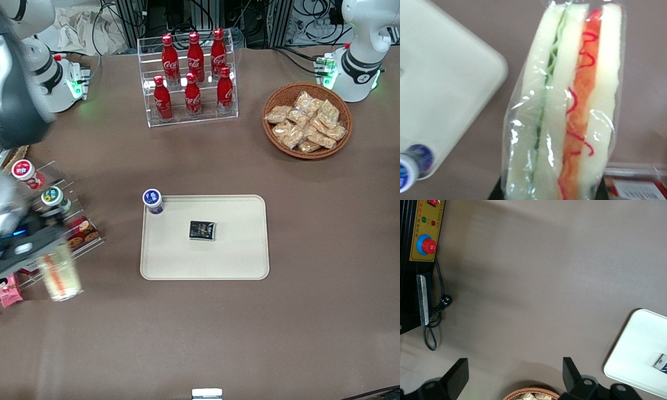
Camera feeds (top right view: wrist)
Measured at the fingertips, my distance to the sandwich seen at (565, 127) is 3.7cm.
